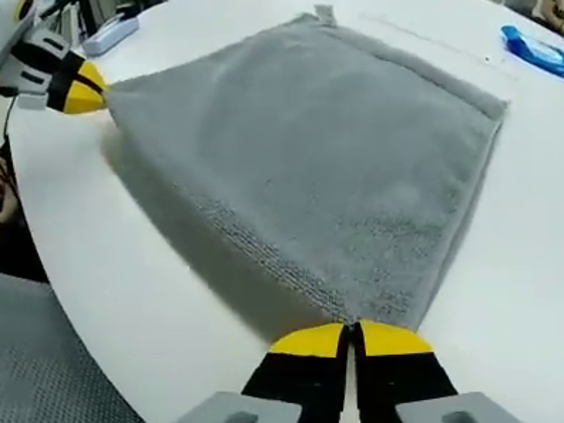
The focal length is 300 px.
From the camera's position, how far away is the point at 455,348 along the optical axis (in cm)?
15.2

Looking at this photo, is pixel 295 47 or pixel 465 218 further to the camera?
pixel 295 47

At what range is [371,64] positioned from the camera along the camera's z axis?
1.000 ft

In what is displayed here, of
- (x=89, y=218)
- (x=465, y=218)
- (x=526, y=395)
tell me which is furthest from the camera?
(x=89, y=218)

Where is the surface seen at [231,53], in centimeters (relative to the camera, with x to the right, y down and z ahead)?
(-7.0, -19.0, 33.2)

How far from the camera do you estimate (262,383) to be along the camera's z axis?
7.2cm

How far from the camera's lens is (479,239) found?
191 mm

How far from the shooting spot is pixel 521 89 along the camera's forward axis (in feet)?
1.021

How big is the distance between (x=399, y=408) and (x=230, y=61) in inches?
13.85

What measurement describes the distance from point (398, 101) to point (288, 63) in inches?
5.12

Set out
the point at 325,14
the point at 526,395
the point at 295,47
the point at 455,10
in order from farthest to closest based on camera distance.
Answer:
the point at 455,10
the point at 325,14
the point at 295,47
the point at 526,395

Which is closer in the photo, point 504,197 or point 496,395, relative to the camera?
point 496,395

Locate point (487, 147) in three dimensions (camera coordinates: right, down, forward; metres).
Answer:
(0.193, -0.060, 0.232)

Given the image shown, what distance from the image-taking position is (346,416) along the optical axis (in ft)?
0.457

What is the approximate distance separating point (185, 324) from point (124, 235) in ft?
0.292

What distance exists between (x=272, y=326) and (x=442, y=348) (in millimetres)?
105

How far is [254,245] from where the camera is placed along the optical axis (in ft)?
0.598

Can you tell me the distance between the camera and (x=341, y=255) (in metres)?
0.185

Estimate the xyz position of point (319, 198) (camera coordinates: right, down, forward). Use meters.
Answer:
(0.026, -0.009, 0.211)

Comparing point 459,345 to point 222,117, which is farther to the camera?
point 222,117

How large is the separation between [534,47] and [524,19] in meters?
0.431

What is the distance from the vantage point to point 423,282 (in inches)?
6.70

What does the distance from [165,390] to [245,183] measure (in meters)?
0.154
